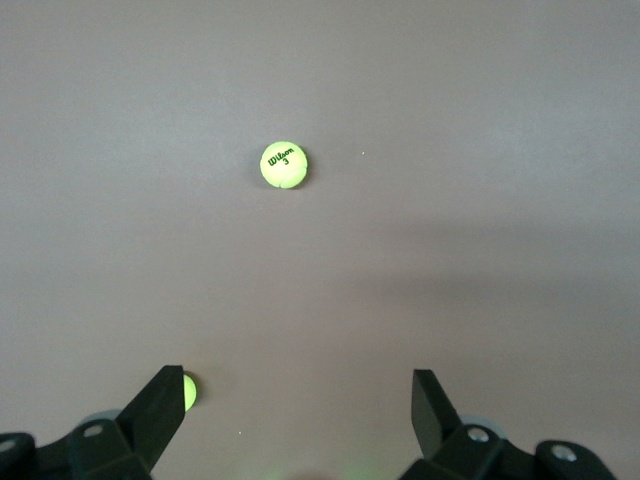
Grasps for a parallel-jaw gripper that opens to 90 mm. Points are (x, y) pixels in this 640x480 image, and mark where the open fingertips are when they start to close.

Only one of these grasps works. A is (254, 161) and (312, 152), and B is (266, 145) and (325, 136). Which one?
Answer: A

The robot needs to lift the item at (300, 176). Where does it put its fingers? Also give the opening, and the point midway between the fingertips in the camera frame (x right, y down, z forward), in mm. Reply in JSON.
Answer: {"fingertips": [[276, 193], [292, 136]], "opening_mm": 87, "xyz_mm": [-58, -118, 581]}

